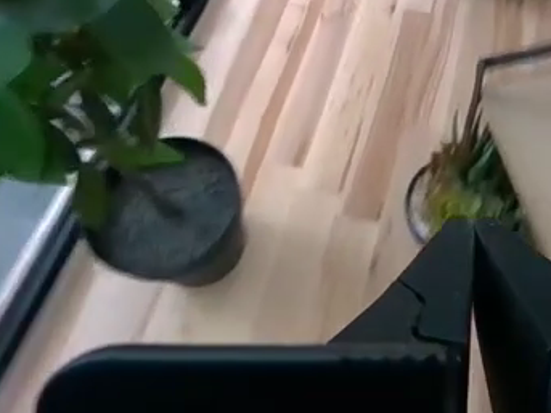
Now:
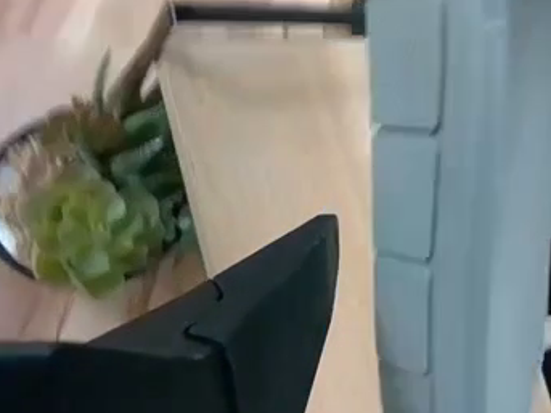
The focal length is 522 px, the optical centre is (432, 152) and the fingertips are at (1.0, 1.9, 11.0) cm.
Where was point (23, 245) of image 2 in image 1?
[429, 231]
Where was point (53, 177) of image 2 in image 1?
[439, 191]
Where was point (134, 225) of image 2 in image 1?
[487, 214]
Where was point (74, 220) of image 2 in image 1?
[453, 213]
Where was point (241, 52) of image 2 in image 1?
[540, 84]
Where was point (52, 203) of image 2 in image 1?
[440, 206]
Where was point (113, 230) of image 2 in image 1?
[475, 217]
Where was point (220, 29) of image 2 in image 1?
[517, 73]
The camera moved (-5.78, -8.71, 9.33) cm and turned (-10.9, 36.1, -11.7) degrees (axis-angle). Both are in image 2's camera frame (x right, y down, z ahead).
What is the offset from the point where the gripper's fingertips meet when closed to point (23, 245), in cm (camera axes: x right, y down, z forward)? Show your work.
Match in image 1: (429, 231)
Lens distortion: small
With the camera's turn undone = (429, 231) rotated by (10.9, -36.1, 11.7) degrees = (40, 92)
Shift in y = 92 - 245 = -153 px
Pixels from centre = 92 - 152 = -60 px
Depth = (focal length * move down - pixels from centre * move ahead) / shift = (522 * (-8.71) - (-60) * 9.33) / (-153) = (-4546.62 - (-559.8)) / (-153) = -3986.82 / (-153) = 26.1 cm
Right of the camera ≈ -20.8 cm
Down from the camera ≈ 4.7 cm
Offset = (right, down, depth) - fingertips = (-20.8, 4.7, 26.1) - (1.0, 1.9, 11.0) = (-21.8, 2.8, 15.1) cm
Between the fingers? no
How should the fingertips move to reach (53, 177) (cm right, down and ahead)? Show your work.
Match in image 1: (439, 191)
Lens distortion: small
With the camera's turn undone = (439, 191) rotated by (10.9, -36.1, 11.7) degrees = (64, 46)
Shift in y = 46 - 177 = -131 px
Pixels from centre = 46 - 152 = -106 px
Depth = (focal length * move down - pixels from centre * move ahead) / shift = (522 * (-8.71) - (-106) * 9.33) / (-131) = (-4546.62 - (-988.98)) / (-131) = -3557.64 / (-131) = 27.2 cm
Right of the camera ≈ -20.0 cm
Down from the camera ≈ 1.3 cm
Offset = (right, down, depth) - fingertips = (-20.0, 1.3, 27.2) - (1.0, 1.9, 11.0) = (-21.0, -0.6, 16.2) cm
Between the fingers? no
